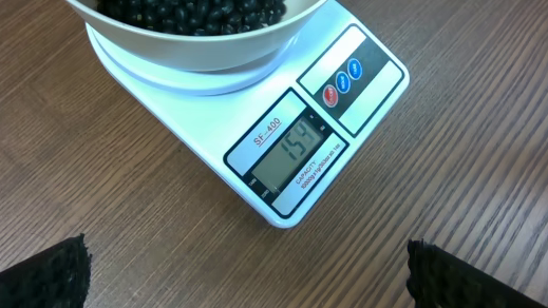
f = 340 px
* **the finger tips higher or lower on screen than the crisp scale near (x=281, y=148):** Lower.
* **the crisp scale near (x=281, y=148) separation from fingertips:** 13 centimeters.
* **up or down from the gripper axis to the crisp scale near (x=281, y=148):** Down.
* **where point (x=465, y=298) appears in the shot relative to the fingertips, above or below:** Below.
